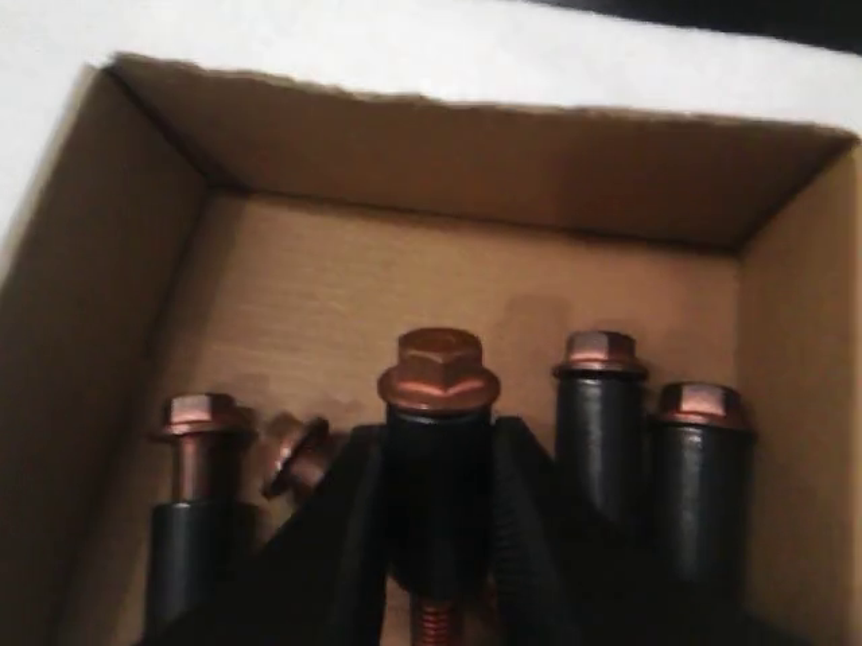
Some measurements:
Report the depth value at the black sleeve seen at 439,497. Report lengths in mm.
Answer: The depth is 100 mm.
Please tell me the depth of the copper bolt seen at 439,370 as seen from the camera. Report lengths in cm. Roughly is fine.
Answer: Roughly 10 cm.
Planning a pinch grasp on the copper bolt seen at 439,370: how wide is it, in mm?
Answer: Something like 17 mm.
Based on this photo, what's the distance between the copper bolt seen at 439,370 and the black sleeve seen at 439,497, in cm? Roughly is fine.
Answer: Somewhere around 2 cm.
